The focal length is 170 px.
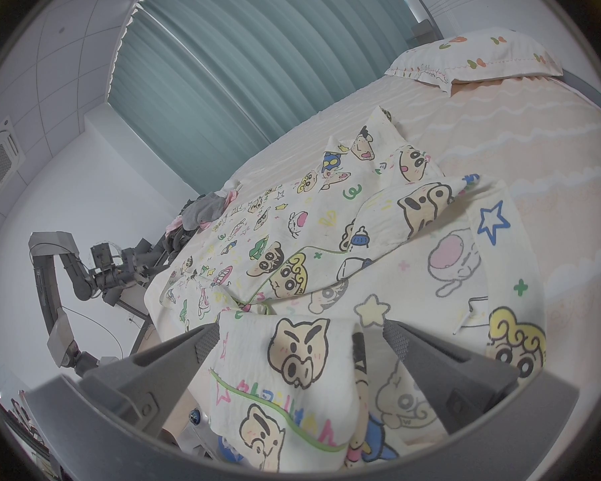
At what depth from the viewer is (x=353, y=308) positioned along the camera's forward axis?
0.115 metres

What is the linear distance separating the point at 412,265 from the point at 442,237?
30 millimetres

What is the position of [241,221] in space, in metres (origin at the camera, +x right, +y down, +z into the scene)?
(-0.141, -0.046, 0.400)

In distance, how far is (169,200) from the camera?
215.2cm

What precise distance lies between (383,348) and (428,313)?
0.034 metres

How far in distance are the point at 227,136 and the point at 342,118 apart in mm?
1614

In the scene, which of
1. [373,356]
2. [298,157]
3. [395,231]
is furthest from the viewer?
[298,157]

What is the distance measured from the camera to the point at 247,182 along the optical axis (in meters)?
0.713

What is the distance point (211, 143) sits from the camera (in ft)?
5.604

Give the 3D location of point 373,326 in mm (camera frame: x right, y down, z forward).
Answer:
(47, 56, 100)

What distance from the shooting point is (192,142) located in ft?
5.652

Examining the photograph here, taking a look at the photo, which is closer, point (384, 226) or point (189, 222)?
point (384, 226)

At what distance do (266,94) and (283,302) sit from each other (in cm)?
173.0

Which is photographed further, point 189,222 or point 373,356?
point 189,222

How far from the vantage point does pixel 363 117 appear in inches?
15.00

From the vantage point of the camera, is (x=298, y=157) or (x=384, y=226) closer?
(x=384, y=226)

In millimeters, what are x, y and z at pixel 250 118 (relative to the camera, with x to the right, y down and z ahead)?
(-481, -1180, 1419)

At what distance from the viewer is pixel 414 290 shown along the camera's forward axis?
9.8 centimetres

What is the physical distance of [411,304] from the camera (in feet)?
0.307

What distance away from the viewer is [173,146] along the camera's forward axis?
71.16 inches

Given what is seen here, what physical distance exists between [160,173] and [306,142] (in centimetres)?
266.2

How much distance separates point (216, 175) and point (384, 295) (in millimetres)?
2479

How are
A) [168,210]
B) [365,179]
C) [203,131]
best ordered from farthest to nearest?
[168,210] → [203,131] → [365,179]
